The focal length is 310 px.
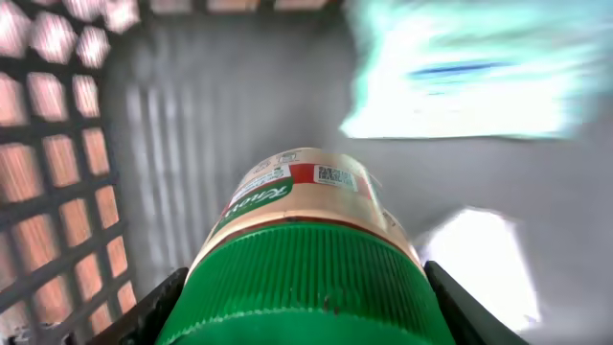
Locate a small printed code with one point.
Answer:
(335, 174)

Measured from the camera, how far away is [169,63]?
189 millimetres

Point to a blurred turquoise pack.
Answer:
(479, 77)

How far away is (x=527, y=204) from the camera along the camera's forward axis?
20.9 cm

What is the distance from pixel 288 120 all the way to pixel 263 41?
0.049 metres

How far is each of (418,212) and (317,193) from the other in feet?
0.506

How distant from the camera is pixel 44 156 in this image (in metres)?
0.150

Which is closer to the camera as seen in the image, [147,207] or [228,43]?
[228,43]

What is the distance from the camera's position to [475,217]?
21.2cm

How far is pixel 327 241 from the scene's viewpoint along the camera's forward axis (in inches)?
2.55

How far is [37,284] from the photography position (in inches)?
5.86

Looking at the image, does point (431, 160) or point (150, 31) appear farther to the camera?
point (431, 160)

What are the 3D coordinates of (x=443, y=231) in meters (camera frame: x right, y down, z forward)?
(0.094, 0.041, 0.215)

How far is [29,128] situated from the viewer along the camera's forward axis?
5.62 inches

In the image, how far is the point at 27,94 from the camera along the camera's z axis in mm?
141

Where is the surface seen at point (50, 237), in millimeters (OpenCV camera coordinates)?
(-129, 32, 154)

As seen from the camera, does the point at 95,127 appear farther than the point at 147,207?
No

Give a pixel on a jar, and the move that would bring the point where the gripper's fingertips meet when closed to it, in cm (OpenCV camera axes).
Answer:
(298, 187), offset (-0.1, -3.0, -1.3)

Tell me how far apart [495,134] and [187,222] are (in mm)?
214

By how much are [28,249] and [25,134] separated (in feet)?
0.176
